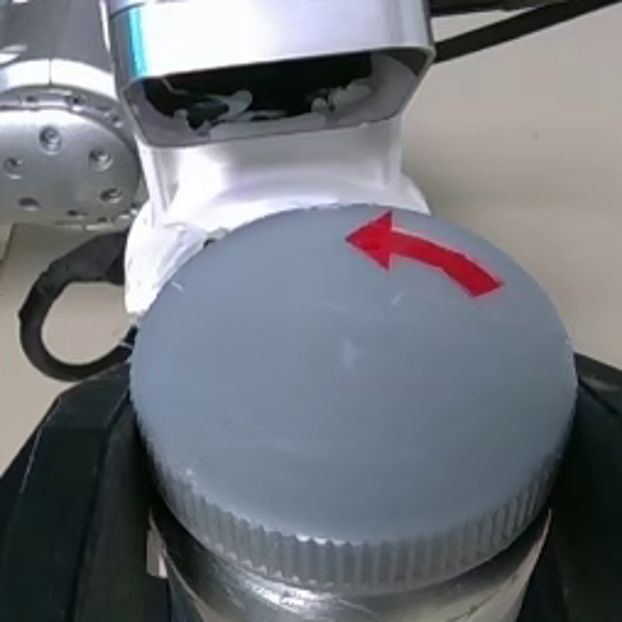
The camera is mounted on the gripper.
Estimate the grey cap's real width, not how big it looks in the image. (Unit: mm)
48 mm
